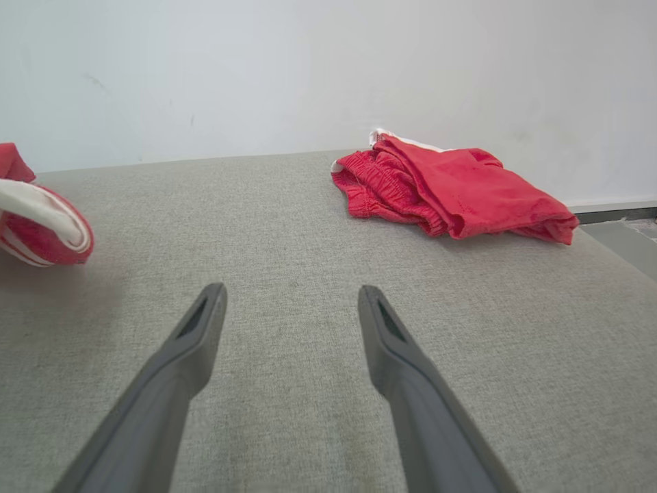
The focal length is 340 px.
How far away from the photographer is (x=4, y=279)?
0.666 ft

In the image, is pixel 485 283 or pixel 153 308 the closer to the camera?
pixel 153 308

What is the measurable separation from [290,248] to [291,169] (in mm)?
162

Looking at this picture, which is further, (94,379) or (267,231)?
(267,231)

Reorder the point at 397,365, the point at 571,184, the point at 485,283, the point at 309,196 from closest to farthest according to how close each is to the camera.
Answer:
the point at 397,365 < the point at 485,283 < the point at 309,196 < the point at 571,184

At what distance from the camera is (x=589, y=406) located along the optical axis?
174mm

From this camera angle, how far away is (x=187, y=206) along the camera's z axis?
29.1 centimetres

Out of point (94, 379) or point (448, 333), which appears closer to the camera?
point (94, 379)

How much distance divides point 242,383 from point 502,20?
0.785 metres

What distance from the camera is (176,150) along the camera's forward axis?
0.666m

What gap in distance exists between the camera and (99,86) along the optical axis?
0.572 m

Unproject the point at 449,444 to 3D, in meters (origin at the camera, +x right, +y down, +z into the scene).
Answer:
(0.022, 0.036, 0.063)

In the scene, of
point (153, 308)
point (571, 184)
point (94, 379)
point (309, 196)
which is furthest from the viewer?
point (571, 184)

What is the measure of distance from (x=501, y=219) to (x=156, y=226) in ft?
0.859

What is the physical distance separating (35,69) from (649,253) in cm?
137.3

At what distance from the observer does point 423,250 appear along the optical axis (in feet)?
0.848

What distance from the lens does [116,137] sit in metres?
0.626

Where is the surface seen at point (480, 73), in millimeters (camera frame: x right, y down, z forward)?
(304, -348, 702)

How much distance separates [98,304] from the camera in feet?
0.635

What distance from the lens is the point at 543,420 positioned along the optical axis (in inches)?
6.57

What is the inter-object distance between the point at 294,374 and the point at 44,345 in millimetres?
141

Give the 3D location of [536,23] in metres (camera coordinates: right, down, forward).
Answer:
(0.399, -0.428, 0.667)

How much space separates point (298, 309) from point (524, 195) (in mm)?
197
